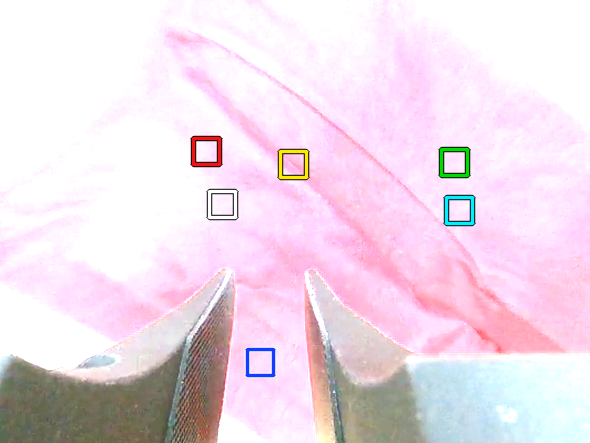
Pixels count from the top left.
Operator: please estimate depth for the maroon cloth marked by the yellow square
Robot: 23.9 cm
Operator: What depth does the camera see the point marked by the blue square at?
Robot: 24.1 cm
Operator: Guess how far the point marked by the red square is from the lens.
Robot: 23.7 cm
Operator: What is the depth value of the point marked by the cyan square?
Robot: 24.3 cm
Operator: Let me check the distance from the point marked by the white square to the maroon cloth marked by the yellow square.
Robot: 4.5 cm
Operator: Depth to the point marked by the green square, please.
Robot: 24.2 cm
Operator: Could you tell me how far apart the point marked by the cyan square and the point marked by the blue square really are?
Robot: 14.0 cm
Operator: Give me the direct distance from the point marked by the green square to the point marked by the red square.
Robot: 13.6 cm
